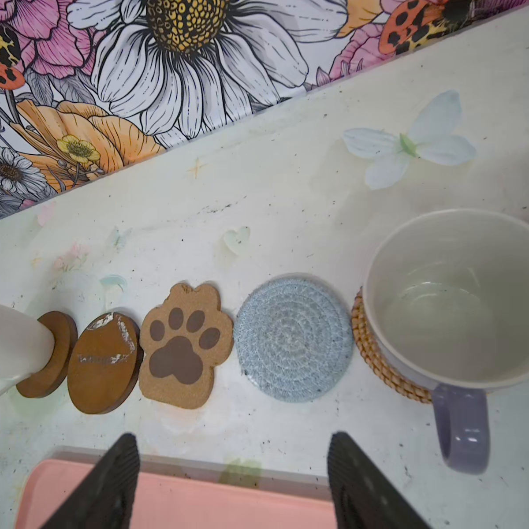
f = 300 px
Is the lavender mug near (472, 292) left or right of the robot hand? Reply in plain English.
=> I'm going with right.
How far must you still advance to be level with the lavender mug near (472, 292)? Reply in plain English.
=> 0.120 m or so.
